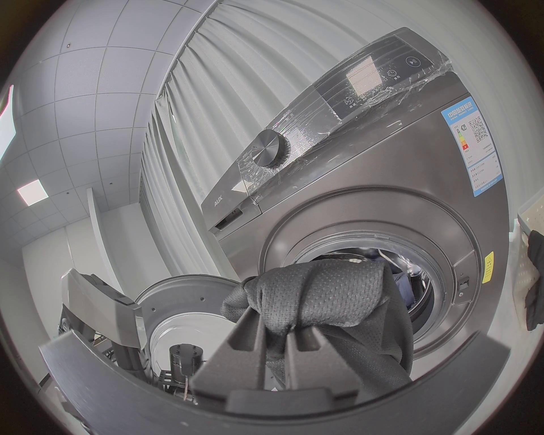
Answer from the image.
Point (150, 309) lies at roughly 24.4 centimetres from the camera.
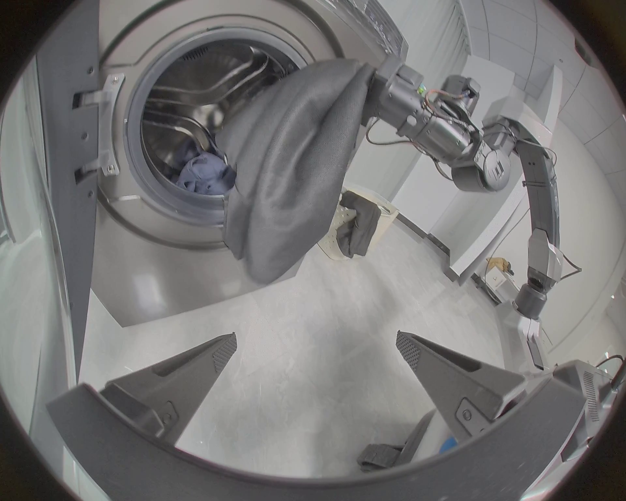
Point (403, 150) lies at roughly 160.4 centimetres from the camera.
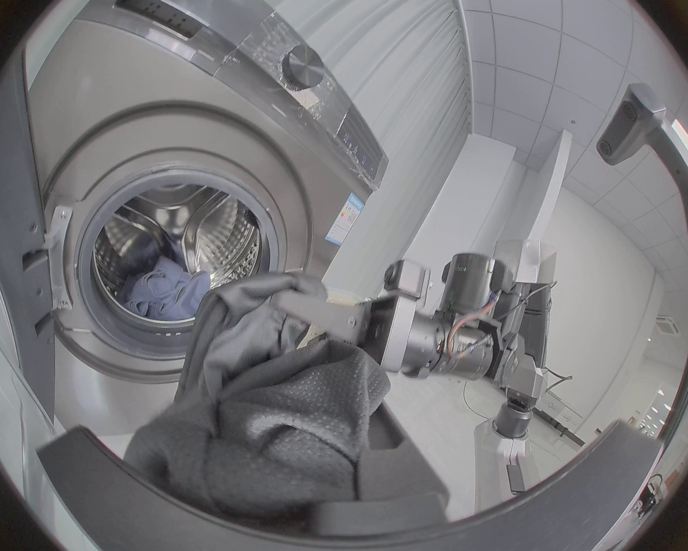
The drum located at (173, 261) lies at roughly 41.1 centimetres from the camera.
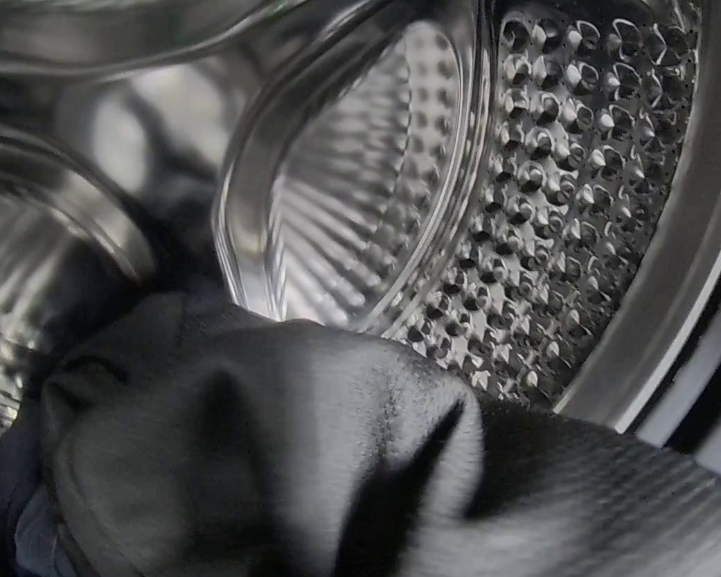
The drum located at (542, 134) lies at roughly 25.1 centimetres from the camera.
